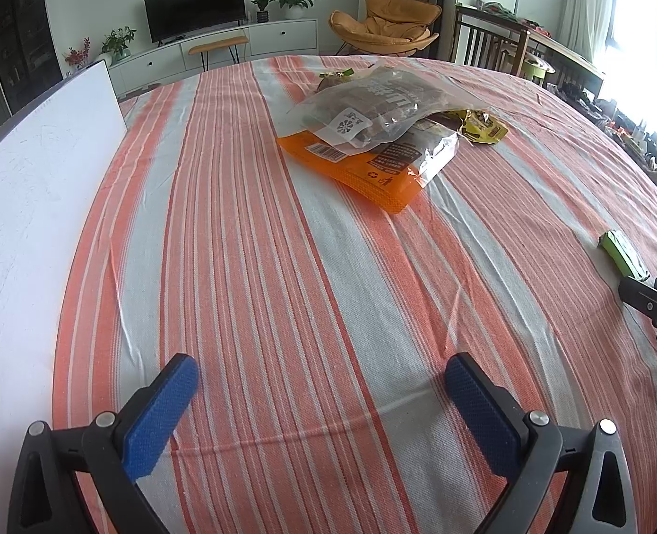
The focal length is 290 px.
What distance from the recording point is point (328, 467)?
0.291ft

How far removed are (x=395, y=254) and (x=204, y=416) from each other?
118 millimetres

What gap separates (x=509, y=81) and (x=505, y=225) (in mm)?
554

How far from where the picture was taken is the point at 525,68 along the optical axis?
1.246 meters

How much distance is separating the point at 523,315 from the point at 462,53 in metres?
2.569

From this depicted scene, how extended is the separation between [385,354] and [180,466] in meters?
0.098

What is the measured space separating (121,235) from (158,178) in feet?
0.197

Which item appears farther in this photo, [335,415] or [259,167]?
[259,167]

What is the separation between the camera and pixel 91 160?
178 mm

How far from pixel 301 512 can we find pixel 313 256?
11.7 cm

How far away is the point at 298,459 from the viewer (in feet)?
0.297

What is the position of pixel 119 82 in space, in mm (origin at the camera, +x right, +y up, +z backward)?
(-1877, 1696, -1714)

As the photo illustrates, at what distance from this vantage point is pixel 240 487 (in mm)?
82

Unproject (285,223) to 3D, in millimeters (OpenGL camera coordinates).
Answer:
(-24, 24, -160)

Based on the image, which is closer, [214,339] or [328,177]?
[214,339]

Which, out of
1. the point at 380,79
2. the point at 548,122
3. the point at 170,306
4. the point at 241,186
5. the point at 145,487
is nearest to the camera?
the point at 145,487

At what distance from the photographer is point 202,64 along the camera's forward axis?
1907 mm

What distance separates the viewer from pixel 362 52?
4.914 ft

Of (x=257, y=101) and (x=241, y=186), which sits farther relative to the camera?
(x=257, y=101)

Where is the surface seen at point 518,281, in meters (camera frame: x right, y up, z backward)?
(0.108, -0.008, -0.139)

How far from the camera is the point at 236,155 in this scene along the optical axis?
0.671 feet

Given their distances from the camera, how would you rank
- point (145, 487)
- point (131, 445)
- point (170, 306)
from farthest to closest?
point (170, 306) → point (145, 487) → point (131, 445)

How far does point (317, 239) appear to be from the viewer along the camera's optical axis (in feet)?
0.503
